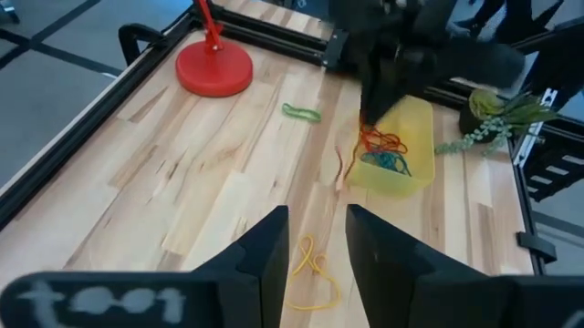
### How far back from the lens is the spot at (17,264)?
Approximately 0.350 m.

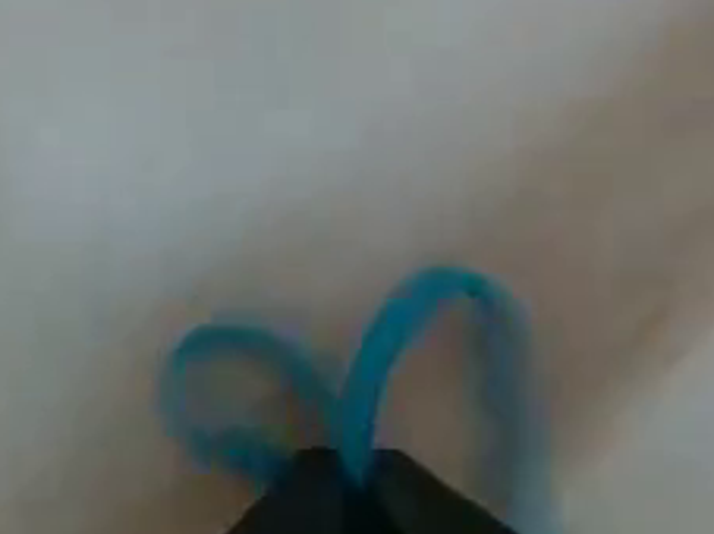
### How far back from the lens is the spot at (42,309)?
Approximately 0.106 m.

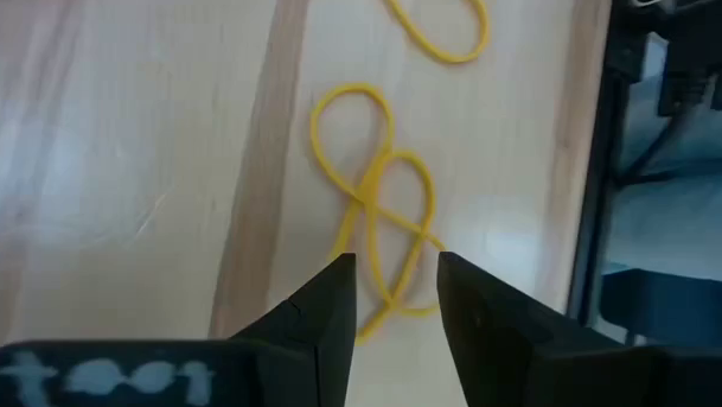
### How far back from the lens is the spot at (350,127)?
Approximately 0.127 m.

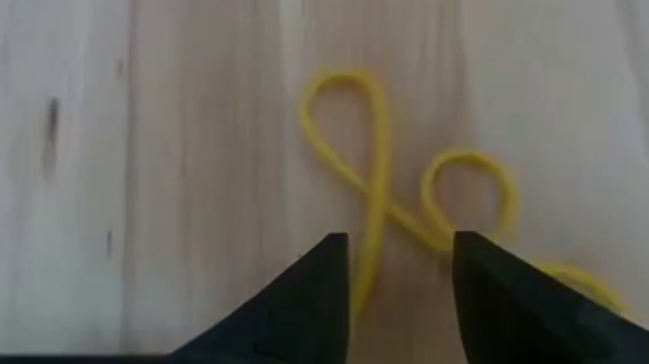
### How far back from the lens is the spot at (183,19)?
Approximately 0.128 m.

